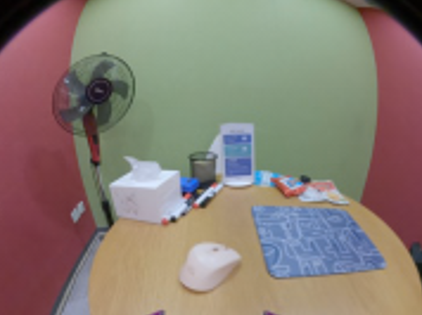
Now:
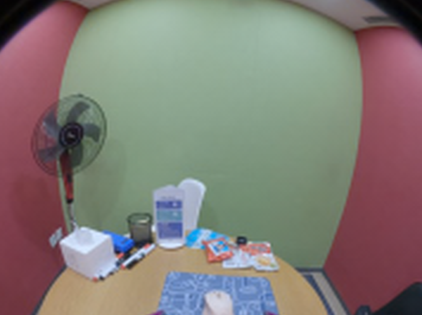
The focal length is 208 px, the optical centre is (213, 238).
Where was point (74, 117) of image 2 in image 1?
[100, 74]
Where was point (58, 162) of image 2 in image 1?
[82, 122]
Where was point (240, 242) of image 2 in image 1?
[304, 180]
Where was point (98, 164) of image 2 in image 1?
[121, 127]
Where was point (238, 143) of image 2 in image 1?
[269, 97]
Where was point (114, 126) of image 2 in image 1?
[137, 87]
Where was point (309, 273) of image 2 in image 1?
hidden
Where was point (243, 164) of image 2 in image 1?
[276, 117]
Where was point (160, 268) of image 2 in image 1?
[238, 204]
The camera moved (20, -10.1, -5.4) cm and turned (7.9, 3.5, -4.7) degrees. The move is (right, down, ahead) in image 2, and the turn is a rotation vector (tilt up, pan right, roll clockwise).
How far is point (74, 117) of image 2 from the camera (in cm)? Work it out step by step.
In image 1: (100, 74)
Lens distortion: too large to triangulate
Estimated depth ≈ 72.8 cm
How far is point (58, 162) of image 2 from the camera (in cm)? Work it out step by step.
In image 1: (82, 122)
Lens distortion: too large to triangulate
Estimated depth ≈ 85.7 cm
